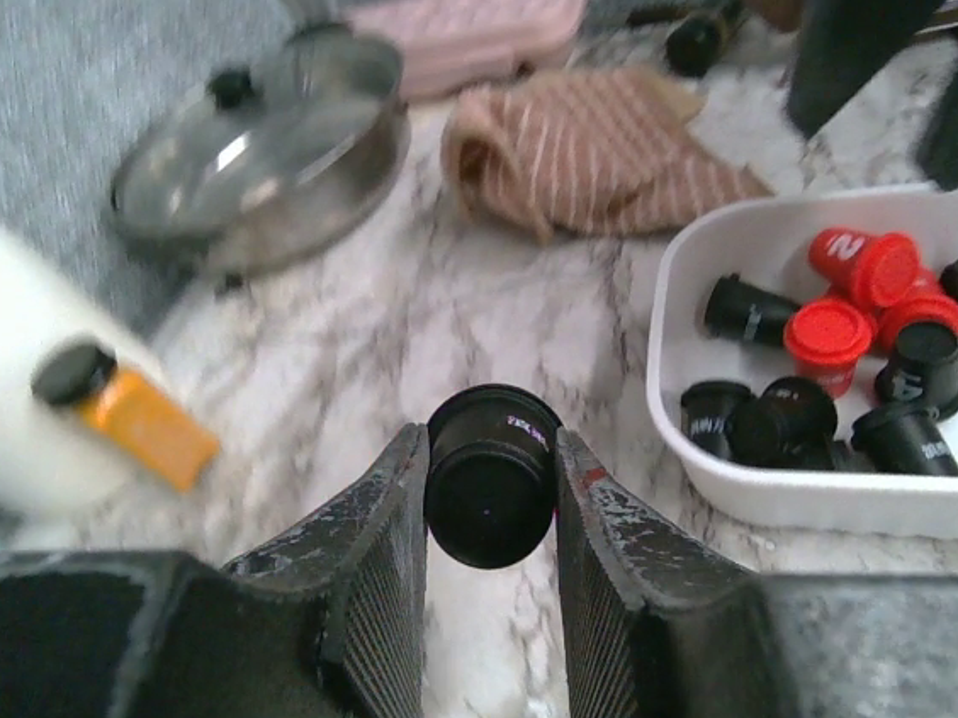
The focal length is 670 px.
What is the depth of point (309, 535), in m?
0.09
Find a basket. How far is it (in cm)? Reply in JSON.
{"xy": [761, 484], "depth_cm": 24.6}
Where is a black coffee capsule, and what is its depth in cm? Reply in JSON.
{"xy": [490, 477], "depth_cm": 12.9}
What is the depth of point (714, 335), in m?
0.36
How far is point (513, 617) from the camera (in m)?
0.31
